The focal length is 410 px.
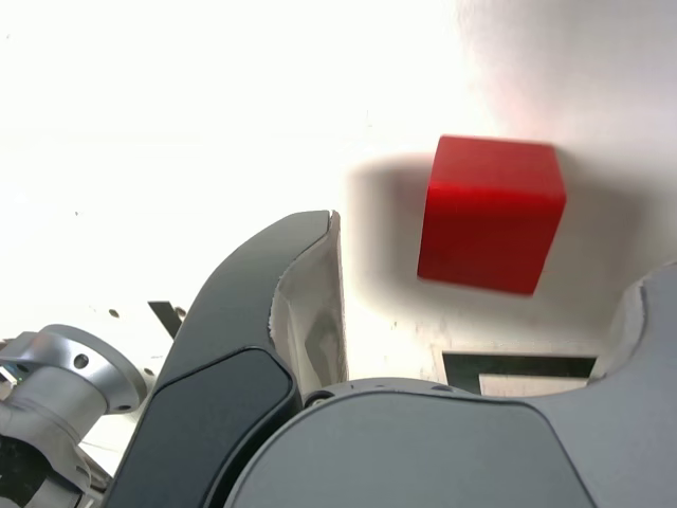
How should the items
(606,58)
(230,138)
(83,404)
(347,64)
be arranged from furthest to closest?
(83,404), (230,138), (347,64), (606,58)

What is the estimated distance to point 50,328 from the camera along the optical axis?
0.334 m

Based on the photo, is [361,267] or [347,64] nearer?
[347,64]

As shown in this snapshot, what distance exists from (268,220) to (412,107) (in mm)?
91

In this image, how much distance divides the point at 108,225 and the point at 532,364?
0.832 ft

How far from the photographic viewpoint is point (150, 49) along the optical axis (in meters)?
0.173

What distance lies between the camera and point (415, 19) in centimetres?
13.9

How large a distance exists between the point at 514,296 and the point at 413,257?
5.2 centimetres

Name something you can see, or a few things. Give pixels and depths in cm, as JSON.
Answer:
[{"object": "cube", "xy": [490, 215], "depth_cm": 11.9}]

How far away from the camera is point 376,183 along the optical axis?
0.180 metres

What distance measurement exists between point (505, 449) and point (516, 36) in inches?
5.18

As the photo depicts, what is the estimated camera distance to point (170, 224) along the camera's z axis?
0.759ft

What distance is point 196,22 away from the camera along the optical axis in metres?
0.161

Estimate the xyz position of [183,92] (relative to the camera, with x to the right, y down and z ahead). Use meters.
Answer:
(-0.067, -0.071, 0.181)

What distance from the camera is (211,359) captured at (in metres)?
0.073

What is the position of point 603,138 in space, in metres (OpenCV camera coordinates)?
(0.095, -0.041, 0.144)

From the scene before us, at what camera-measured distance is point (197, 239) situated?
0.232 metres

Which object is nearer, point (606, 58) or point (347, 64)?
point (606, 58)
